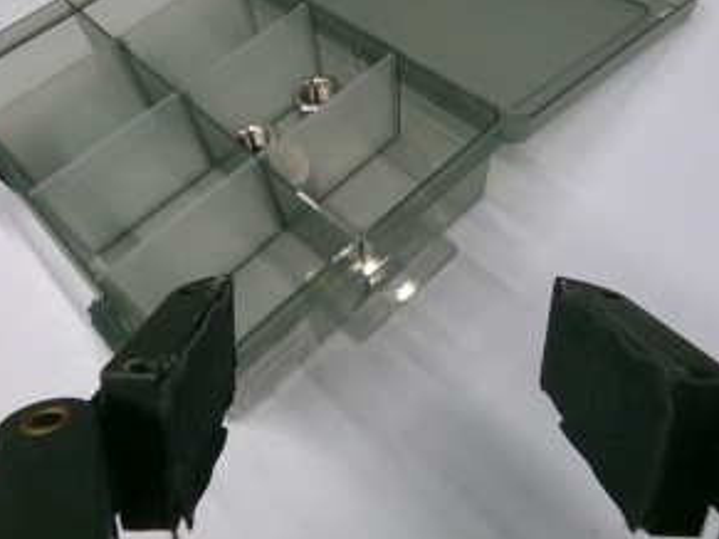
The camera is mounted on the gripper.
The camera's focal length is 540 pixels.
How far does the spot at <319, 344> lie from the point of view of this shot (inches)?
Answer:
About 7.2 inches from the camera.
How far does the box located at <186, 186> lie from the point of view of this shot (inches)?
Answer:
About 8.8 inches from the camera.
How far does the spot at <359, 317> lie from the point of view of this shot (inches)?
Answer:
About 6.1 inches from the camera.
